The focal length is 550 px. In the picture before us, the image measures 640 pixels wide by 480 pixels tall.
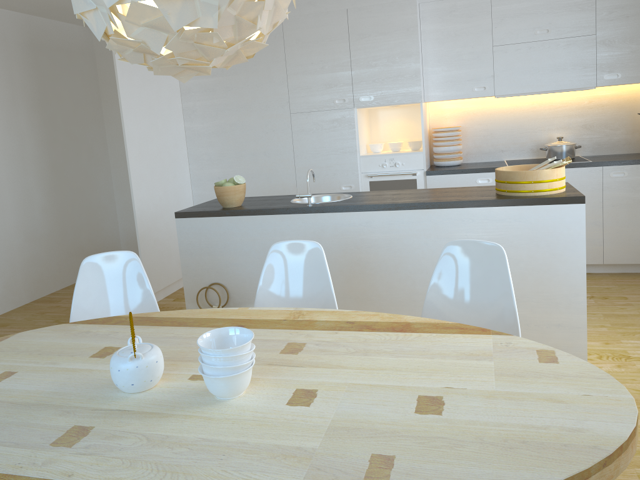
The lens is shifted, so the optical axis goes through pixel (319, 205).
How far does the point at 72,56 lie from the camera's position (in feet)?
19.3

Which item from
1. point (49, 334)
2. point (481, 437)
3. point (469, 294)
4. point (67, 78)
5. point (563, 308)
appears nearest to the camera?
point (481, 437)

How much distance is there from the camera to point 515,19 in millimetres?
4634

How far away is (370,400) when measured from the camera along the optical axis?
1399 mm

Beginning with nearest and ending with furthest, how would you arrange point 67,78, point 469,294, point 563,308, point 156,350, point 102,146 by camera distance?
1. point 156,350
2. point 469,294
3. point 563,308
4. point 67,78
5. point 102,146

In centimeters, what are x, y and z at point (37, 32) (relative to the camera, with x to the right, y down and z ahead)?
(-277, -170, 542)

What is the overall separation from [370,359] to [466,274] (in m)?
0.84

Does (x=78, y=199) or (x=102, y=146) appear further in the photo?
(x=102, y=146)

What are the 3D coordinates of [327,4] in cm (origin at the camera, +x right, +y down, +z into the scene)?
(6, -176, 484)

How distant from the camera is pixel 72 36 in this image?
19.4 ft

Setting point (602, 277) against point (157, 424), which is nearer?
point (157, 424)

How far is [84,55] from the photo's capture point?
6069mm

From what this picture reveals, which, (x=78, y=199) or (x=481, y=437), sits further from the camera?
(x=78, y=199)

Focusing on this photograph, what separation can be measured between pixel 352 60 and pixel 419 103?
2.29 feet

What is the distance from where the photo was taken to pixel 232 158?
5.32 meters

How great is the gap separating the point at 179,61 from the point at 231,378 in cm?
83

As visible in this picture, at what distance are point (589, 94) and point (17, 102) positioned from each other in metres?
5.23

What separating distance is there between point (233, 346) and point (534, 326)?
2074mm

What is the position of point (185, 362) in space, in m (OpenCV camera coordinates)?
(-0.42, 0.49, 1.73)

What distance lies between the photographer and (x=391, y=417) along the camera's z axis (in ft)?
4.30

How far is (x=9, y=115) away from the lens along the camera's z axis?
507 cm

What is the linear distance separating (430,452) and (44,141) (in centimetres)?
534

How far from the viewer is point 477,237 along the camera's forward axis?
304 centimetres
